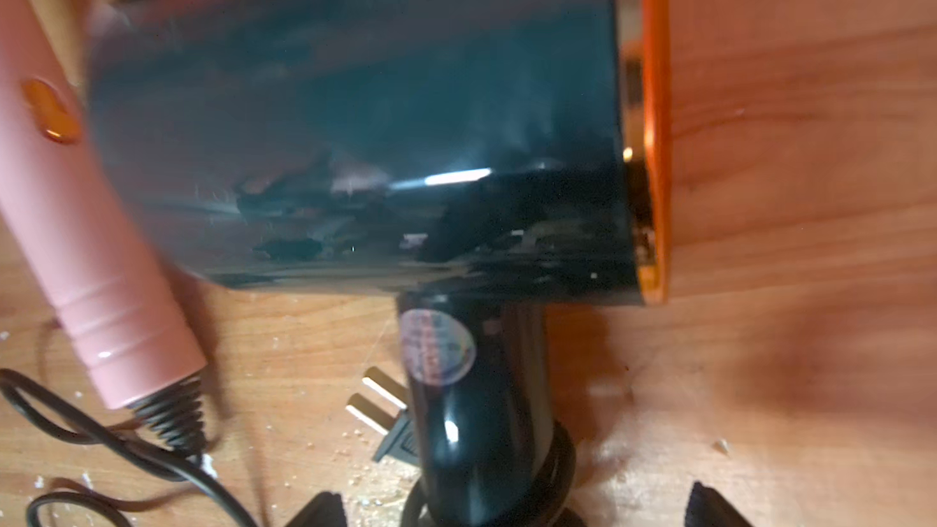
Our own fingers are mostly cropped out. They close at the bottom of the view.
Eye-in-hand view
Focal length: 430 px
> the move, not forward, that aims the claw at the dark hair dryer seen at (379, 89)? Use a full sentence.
Move 1 inch left and 3 inches up to align with the dark hair dryer seen at (379, 89).
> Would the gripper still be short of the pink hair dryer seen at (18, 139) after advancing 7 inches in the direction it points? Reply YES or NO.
NO
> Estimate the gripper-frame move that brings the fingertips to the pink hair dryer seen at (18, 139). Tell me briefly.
Move 7 inches left, 2 inches up and 4 inches forward.
